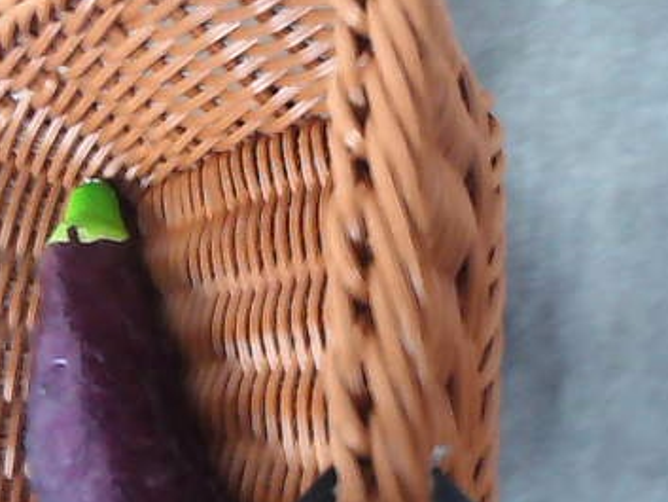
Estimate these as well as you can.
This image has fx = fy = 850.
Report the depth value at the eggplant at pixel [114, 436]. 20.2 centimetres
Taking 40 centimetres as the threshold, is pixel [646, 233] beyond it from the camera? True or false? false
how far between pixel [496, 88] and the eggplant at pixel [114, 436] 12.7 centimetres
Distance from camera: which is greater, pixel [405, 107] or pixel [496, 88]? pixel [496, 88]
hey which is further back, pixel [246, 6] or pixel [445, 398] pixel [246, 6]
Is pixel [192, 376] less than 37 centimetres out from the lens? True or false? true
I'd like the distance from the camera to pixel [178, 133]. 24.5 centimetres
